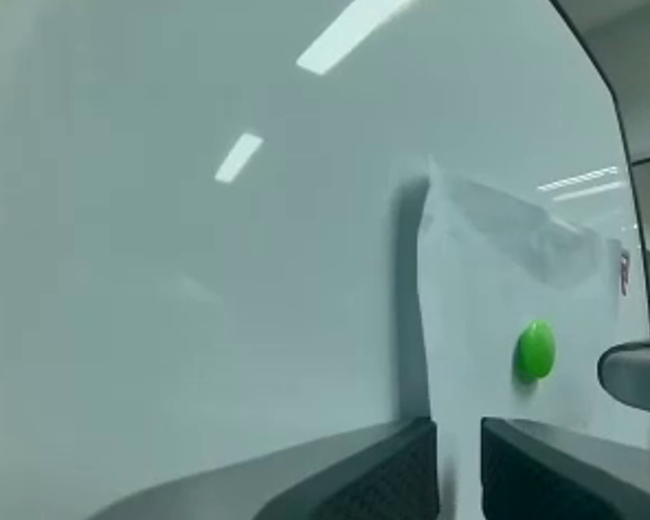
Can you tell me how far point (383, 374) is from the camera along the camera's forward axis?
0.096 metres

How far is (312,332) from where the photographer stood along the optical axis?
88mm

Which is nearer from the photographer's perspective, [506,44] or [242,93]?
[242,93]

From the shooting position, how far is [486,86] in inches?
5.85

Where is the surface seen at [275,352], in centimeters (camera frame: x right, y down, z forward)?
(-1.2, 2.2, 8.3)

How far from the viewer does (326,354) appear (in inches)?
3.50

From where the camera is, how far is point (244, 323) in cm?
8.1

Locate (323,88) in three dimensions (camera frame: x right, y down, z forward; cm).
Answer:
(-0.3, -5.3, 10.0)

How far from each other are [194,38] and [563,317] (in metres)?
0.208

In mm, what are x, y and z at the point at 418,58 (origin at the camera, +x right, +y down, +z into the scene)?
(33, -86, 124)

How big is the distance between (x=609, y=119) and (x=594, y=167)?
188mm

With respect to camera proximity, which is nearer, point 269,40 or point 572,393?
point 269,40

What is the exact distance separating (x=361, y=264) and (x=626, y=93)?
288.9 centimetres

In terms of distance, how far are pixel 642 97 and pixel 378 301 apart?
9.357ft

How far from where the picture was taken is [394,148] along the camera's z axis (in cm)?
11.0

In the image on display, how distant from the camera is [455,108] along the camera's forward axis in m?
0.131

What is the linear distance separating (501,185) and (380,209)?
0.079 metres

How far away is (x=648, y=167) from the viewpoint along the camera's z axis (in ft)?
5.201

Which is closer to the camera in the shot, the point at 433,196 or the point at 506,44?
the point at 433,196

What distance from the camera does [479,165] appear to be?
0.441ft

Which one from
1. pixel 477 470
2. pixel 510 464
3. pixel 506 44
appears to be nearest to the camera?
pixel 510 464

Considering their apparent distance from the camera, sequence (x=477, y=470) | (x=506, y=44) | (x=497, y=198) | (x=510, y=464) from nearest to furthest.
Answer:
(x=510, y=464) → (x=477, y=470) → (x=497, y=198) → (x=506, y=44)

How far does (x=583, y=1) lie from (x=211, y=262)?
2958mm
